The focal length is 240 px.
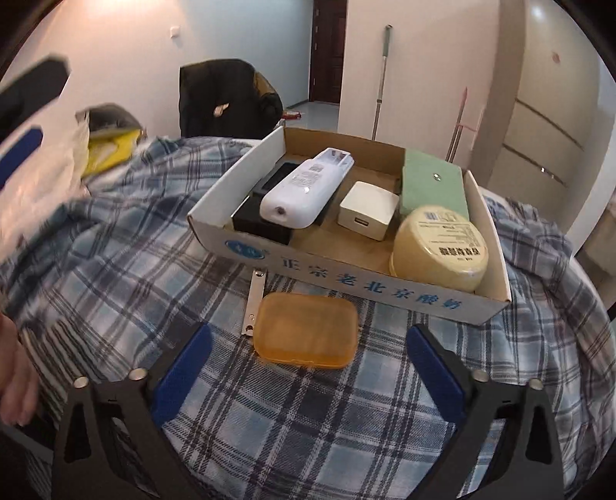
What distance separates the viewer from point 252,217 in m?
0.168

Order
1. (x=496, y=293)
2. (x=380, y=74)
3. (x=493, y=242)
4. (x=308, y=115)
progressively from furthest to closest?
(x=308, y=115)
(x=380, y=74)
(x=493, y=242)
(x=496, y=293)

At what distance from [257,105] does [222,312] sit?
1.344 m

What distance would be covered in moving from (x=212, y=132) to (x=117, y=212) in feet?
4.158

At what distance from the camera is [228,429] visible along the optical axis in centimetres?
9.8

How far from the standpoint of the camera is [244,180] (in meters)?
0.217

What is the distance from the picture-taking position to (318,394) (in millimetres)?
117

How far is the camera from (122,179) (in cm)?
23.2

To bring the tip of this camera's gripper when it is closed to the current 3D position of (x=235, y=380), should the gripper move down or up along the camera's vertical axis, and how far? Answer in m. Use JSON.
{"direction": "down", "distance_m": 0.035}

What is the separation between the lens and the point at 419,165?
206mm

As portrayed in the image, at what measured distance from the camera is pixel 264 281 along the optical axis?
0.161 metres

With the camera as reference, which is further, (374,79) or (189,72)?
(374,79)

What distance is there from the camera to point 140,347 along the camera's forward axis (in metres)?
0.123

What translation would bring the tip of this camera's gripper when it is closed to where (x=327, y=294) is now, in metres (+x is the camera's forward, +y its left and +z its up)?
(0.034, -0.013, 0.010)

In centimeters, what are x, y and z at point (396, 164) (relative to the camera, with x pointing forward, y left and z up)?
(24.8, -10.5, 10.9)

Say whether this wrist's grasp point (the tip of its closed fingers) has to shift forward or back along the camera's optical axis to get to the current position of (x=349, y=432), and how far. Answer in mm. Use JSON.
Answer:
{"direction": "back", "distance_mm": 28}

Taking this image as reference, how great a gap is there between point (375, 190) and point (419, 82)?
1411 millimetres

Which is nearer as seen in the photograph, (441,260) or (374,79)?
(441,260)

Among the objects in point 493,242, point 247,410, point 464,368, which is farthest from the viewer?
point 493,242

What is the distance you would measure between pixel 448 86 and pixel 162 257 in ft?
5.252

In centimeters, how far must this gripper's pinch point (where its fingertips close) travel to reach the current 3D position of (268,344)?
2.6

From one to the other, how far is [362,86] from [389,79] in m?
0.183

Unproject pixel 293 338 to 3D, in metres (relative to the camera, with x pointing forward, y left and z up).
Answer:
(0.123, 0.008, -0.044)

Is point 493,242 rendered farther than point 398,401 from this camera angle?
Yes

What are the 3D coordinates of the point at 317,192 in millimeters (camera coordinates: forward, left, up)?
(167, -7, 47)

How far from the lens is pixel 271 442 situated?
96 mm

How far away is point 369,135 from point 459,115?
0.645m
